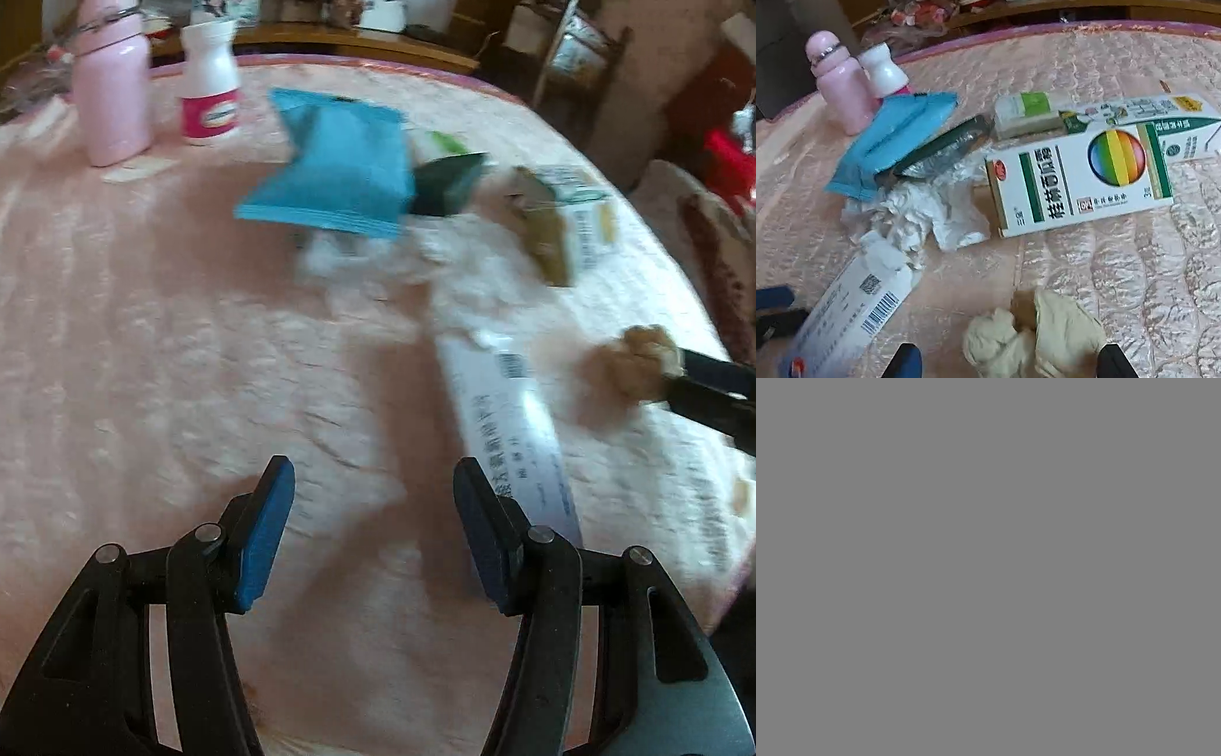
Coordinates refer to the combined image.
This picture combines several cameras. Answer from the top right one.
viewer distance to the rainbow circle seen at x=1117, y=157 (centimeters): 16.9
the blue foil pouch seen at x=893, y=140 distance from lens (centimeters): 25.1
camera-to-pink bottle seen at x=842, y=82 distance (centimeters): 38.8
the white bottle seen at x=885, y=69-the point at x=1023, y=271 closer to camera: point at x=1023, y=271
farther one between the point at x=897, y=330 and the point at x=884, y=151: point at x=884, y=151
